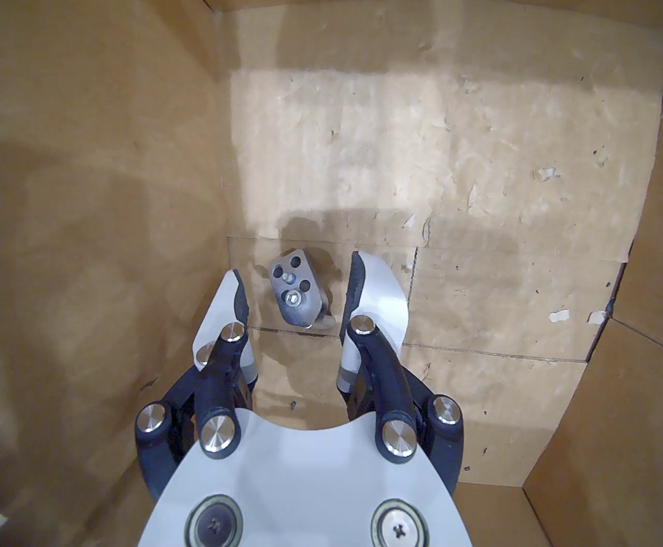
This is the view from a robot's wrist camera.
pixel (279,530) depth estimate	65 millimeters
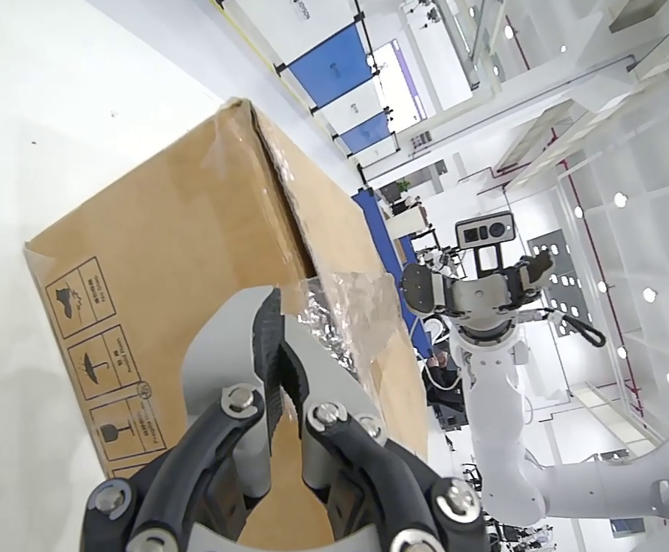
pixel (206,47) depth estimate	2716 millimeters
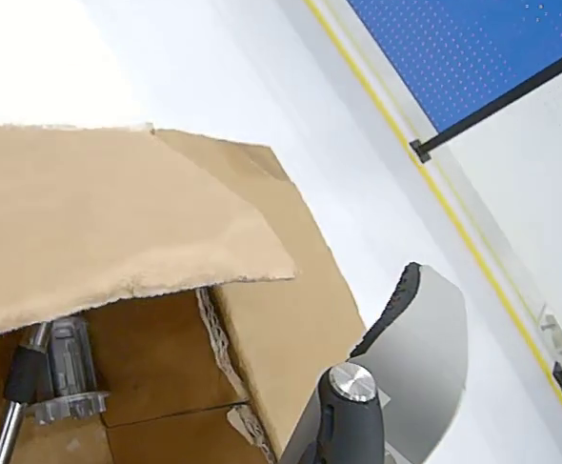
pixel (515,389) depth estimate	2376 millimeters
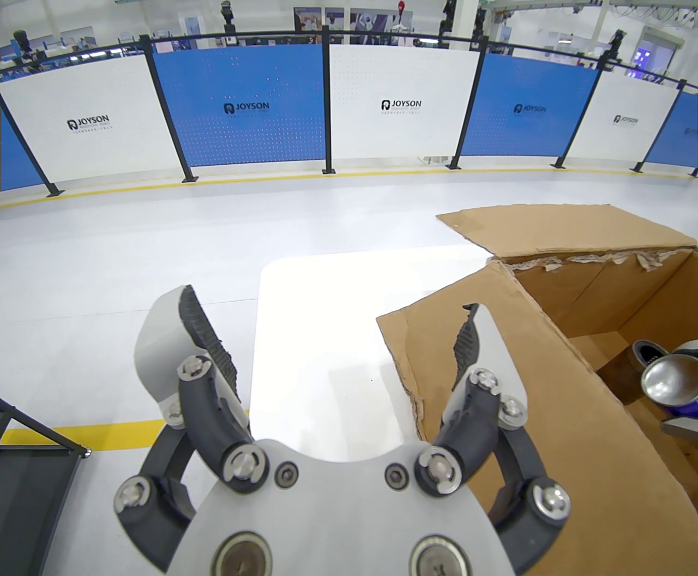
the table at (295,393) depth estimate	309 millimeters
